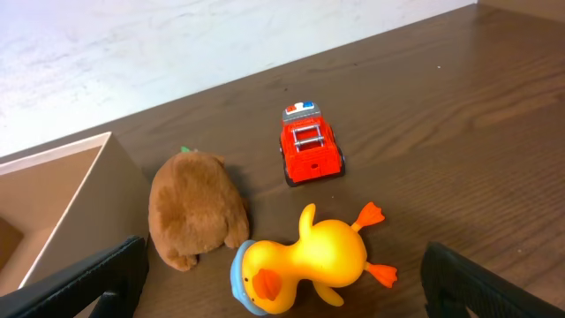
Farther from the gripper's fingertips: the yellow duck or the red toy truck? red toy truck
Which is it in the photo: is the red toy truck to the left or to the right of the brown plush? right
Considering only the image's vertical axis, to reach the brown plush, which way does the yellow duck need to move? up
